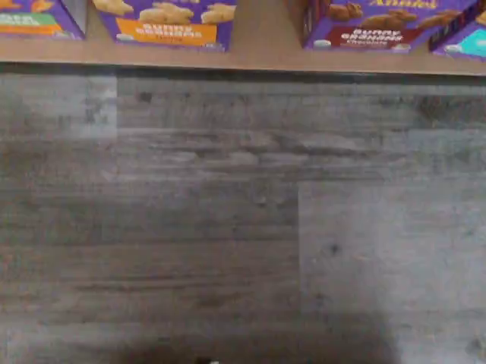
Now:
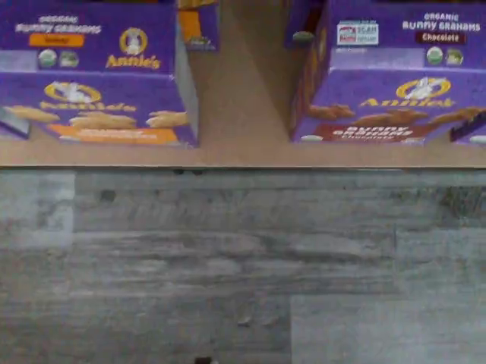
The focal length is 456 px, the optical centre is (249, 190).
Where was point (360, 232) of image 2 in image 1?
[354, 131]
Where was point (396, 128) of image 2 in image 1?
[391, 32]
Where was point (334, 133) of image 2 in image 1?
[342, 36]
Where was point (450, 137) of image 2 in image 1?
[429, 48]
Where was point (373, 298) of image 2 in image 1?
[363, 184]
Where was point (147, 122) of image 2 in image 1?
[201, 16]
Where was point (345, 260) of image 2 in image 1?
[341, 154]
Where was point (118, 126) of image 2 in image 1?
[175, 21]
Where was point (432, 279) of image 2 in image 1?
[410, 169]
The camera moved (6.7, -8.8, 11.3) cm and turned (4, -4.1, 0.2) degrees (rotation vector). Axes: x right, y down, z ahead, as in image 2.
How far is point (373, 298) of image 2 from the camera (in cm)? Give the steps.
Same point in image 1: (363, 184)
Lens distortion: small
Corrected for the turn = (363, 184) rotated by (-4, 4.1, -0.2) degrees = (399, 216)
Parallax in y = 216 - 298 = -82 px
Pixels from centre = 216 - 190 = 26 px
Depth = (focal length * move down - pixels from centre * move ahead) / parallax = (456 * (-8.8) - 26 * 11.3) / (-82) = (-4012.8 - 293.8) / (-82) = -4306.6 / (-82) = 52.5 cm
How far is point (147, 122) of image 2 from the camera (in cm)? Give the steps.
Same point in image 1: (201, 16)
Lens distortion: small
Corrected for the turn = (201, 16) rotated by (-4, 4.1, -0.2) degrees = (234, 52)
Parallax in x = 234 - 147 = 87 px
Pixels from centre = 234 - 249 = -15 px
Depth = (focal length * move right - pixels from centre * move ahead) / parallax = (456 * 6.7 - (-15) * 11.3) / 87 = (3055.2 - (-169.5)) / 87 = 3224.7 / 87 = 37.1 cm
